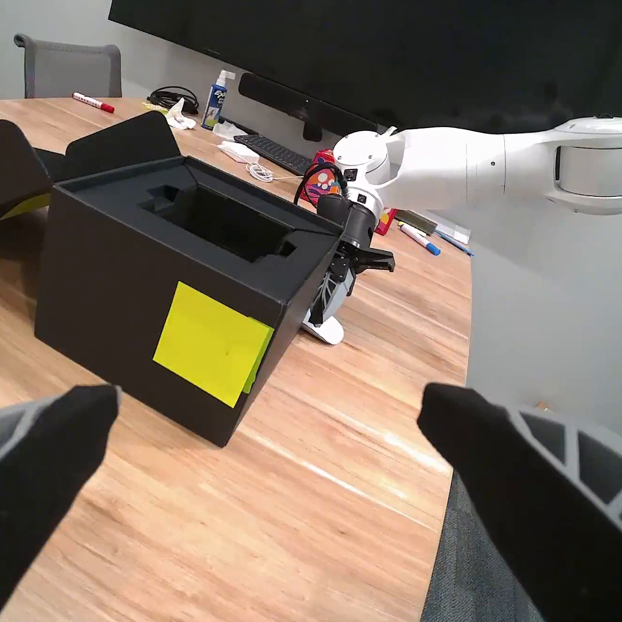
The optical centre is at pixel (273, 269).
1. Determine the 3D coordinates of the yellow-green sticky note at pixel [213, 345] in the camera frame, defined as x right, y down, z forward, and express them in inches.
(-1.8, 2.3, 13.7)
